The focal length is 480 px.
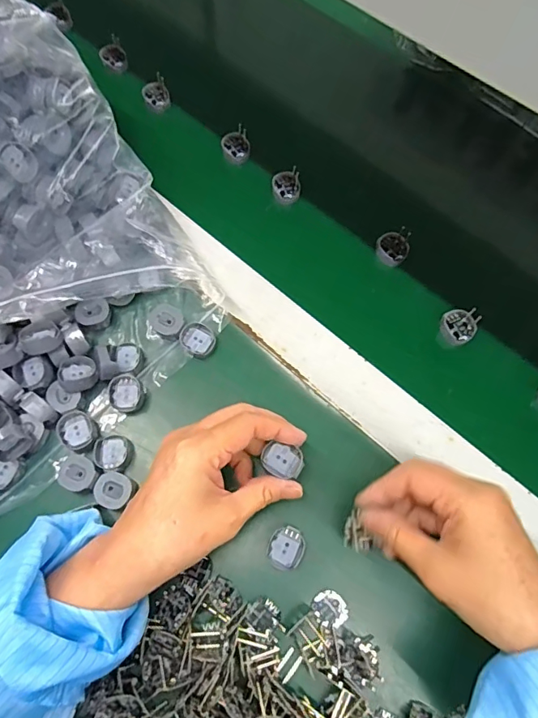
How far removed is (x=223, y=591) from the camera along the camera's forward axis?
33.0 centimetres

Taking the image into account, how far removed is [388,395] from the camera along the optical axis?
15.20 inches

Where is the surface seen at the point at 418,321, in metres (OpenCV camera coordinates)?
(0.132, -0.033, 0.422)

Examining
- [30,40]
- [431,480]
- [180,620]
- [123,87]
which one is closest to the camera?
[431,480]

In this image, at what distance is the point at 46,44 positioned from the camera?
37.5 centimetres

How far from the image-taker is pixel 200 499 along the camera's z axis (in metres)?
0.283

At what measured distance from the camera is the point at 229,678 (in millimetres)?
301

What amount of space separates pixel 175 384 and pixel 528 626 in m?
0.280

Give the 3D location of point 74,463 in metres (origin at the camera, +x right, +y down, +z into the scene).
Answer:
(-0.144, 0.077, 0.354)

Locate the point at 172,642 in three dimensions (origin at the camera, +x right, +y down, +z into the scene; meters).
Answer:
(-0.062, 0.182, 0.307)

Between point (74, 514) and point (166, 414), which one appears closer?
point (74, 514)

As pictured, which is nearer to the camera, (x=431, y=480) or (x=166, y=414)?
(x=431, y=480)

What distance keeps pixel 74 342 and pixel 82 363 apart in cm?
1.8

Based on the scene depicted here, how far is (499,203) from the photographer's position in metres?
0.607

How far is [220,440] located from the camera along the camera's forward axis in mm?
290

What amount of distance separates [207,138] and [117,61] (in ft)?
0.471

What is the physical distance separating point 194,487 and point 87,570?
8.0 centimetres

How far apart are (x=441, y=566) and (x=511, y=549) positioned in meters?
0.039

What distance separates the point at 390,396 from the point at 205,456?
172 mm

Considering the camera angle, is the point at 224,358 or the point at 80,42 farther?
the point at 80,42

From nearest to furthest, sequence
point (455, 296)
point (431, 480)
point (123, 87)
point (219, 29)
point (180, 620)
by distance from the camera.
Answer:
1. point (431, 480)
2. point (180, 620)
3. point (123, 87)
4. point (455, 296)
5. point (219, 29)

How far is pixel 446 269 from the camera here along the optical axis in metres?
0.712

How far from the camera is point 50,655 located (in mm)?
243
